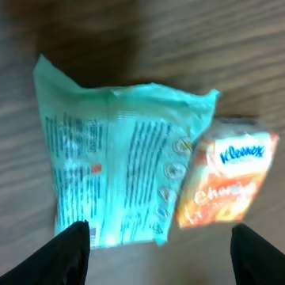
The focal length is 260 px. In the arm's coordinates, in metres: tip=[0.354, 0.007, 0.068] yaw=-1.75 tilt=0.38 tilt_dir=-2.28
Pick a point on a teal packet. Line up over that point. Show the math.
Teal packet: pixel (112, 161)
Spot straight below the gripper: (134, 163)
Offset right in the image ~ -0.010 m
Offset up in the image ~ 0.003 m
Image right, in the arm's axes = (cos(yaw), sin(yaw)) = (cos(-1.75), sin(-1.75)) = (-0.178, -0.984)
Image up, in the arm's axes = (-sin(yaw), cos(yaw)) = (0.984, -0.178)
Move = offset right * image right + offset up * image up = -0.010 * (-0.178, -0.984) + 0.003 * (0.984, -0.178) = (0.005, 0.009) m
New position = tip + move = (0.354, 0.007) + (0.005, 0.009) = (0.359, 0.016) m
Distance to move = sqrt(0.005**2 + 0.009**2) = 0.010 m
Lined up before the move (within 0.02 m)? 0.010 < 0.02, so yes
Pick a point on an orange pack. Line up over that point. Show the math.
Orange pack: pixel (229, 183)
Spot straight below the gripper: (134, 163)
Offset right in the image ~ 0.057 m
Offset up in the image ~ -0.029 m
Image right, in the arm's axes = (cos(yaw), sin(yaw)) = (cos(-1.75), sin(-1.75)) = (-0.178, -0.984)
Image up, in the arm's axes = (-sin(yaw), cos(yaw)) = (0.984, -0.178)
Move = offset right * image right + offset up * image up = 0.057 * (-0.178, -0.984) + (-0.029) * (0.984, -0.178) = (-0.039, -0.051) m
New position = tip + move = (0.354, 0.007) + (-0.039, -0.051) = (0.315, -0.044) m
Distance to move = sqrt((-0.039)**2 + (-0.051)**2) = 0.064 m
Lined up before the move (within 0.02 m)? 0.064 >= 0.02, so no
